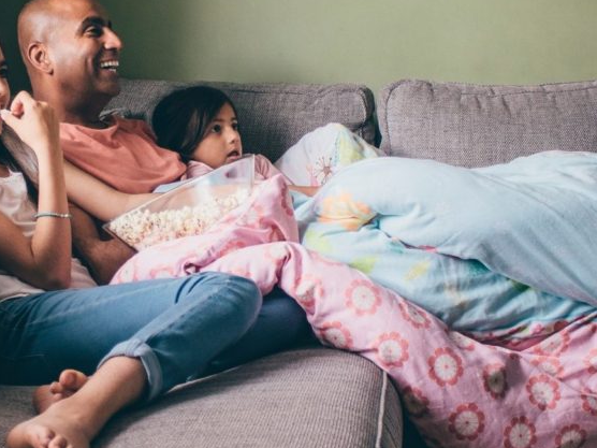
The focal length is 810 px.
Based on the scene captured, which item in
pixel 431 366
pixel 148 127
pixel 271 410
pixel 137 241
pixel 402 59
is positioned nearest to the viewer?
pixel 271 410

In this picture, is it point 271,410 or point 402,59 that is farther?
point 402,59

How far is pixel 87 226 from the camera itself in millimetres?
1628

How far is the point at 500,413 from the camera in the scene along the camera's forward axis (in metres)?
1.23

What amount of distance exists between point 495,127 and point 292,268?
3.06 feet

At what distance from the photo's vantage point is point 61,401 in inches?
38.4

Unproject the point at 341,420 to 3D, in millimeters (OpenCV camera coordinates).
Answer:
(53, 241, 994)

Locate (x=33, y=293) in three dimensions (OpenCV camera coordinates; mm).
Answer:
(-448, 118, 1355)

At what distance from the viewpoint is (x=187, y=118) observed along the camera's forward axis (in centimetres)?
198

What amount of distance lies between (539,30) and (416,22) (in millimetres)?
365

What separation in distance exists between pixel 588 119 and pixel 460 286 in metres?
0.88

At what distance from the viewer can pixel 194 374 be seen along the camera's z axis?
1.15m

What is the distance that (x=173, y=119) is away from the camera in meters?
1.99

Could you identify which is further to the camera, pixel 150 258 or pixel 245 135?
pixel 245 135

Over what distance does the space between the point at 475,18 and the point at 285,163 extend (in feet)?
2.68

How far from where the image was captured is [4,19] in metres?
2.48

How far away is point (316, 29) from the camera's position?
8.11 ft

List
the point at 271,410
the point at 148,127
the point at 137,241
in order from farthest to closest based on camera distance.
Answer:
1. the point at 148,127
2. the point at 137,241
3. the point at 271,410

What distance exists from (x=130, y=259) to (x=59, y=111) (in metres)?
0.55

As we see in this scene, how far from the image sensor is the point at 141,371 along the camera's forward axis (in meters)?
1.03

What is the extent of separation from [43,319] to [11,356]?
3.3 inches

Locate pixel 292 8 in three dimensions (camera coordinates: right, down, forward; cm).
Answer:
(-2, -66, 246)

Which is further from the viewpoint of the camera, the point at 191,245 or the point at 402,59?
the point at 402,59
